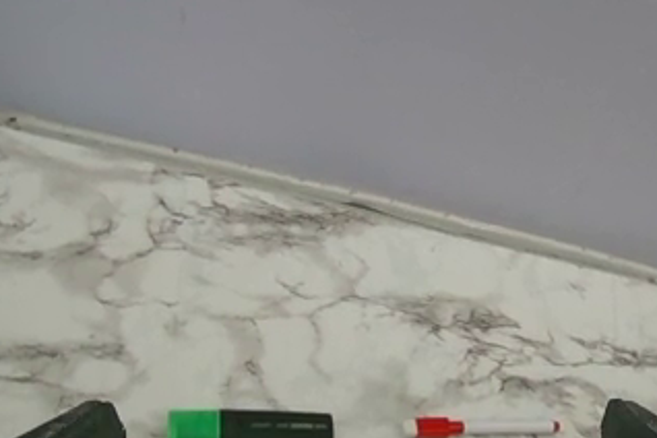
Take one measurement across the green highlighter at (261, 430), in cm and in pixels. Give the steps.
True size ≈ 10.2 cm
Endpoints: (168, 430), (331, 430)
Size in the image = 331 - 168 = 163 px
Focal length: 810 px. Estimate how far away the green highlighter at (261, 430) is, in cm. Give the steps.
Distance = focal length × true size / size in the image = 810 × 10.2 / 163 = 50.7 cm
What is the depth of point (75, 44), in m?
0.570
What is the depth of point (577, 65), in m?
0.522
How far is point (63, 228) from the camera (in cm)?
57.7
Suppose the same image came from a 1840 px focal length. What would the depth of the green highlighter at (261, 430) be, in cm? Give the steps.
Distance = focal length × true size / size in the image = 1840 × 10.2 / 163 = 115.1 cm
